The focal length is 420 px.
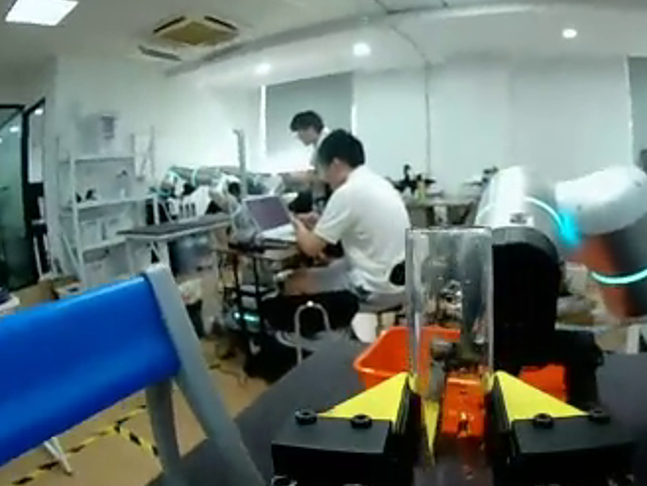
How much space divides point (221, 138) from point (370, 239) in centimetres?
471.7

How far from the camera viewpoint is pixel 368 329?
8.292 ft

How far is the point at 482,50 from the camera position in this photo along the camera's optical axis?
4296mm

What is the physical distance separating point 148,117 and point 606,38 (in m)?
5.513

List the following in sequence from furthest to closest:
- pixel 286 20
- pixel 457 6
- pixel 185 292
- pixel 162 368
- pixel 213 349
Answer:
pixel 286 20, pixel 457 6, pixel 185 292, pixel 213 349, pixel 162 368

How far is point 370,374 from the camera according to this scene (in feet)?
1.631

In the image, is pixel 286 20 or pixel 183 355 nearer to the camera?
pixel 183 355

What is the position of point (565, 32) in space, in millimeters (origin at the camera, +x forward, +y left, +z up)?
(3350, -2347, 2198)

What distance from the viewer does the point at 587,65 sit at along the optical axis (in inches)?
157.24

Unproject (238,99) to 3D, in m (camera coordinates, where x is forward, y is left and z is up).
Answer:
(6.324, 1.445, 2.211)

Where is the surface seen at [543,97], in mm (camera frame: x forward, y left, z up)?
(4330, -2595, 1795)

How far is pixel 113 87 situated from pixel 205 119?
1.651 meters

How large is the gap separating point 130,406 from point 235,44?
382.3 cm

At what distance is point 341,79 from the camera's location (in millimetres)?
5744

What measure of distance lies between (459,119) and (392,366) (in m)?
4.901

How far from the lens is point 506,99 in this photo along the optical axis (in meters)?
4.565

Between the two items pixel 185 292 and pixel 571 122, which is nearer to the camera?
pixel 185 292

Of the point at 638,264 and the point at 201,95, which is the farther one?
the point at 201,95

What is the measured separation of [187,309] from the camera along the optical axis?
9.391 ft

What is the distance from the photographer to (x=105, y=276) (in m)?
4.106

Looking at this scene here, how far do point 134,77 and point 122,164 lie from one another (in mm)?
1082

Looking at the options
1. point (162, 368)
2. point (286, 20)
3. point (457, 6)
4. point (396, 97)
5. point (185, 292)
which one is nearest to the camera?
point (162, 368)

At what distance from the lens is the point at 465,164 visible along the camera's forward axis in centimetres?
493.1
